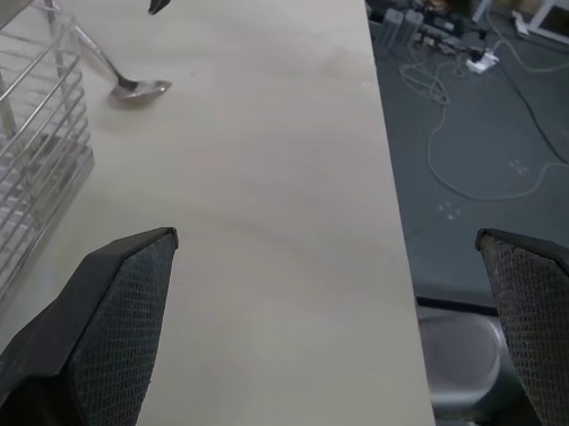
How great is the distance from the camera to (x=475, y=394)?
386mm

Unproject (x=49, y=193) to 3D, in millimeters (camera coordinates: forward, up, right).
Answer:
(246, 11, -129)

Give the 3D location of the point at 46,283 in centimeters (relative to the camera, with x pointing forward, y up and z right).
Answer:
(23.9, -3.8, -12.7)

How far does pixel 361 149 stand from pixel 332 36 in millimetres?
180

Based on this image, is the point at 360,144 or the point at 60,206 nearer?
the point at 60,206

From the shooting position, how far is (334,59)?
0.453 meters

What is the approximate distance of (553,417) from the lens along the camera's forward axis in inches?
2.93

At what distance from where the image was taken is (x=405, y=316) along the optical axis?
0.277 meters

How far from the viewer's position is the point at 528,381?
8.3cm

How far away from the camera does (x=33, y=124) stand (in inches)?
8.62

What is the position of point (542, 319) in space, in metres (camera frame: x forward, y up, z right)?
(0.077, -0.019, 0.045)

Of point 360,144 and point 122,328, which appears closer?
point 122,328

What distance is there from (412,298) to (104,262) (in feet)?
0.799

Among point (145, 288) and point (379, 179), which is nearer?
point (145, 288)

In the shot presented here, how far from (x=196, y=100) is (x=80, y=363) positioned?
323mm

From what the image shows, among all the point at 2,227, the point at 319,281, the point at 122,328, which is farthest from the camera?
the point at 319,281

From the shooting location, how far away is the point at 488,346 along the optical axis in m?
0.400

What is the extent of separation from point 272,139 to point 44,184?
0.169 metres

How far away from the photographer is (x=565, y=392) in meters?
0.071

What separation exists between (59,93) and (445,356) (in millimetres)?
385

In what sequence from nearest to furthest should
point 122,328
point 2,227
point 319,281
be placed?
point 122,328 < point 2,227 < point 319,281

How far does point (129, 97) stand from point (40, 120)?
0.125 meters

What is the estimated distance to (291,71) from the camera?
16.47 inches
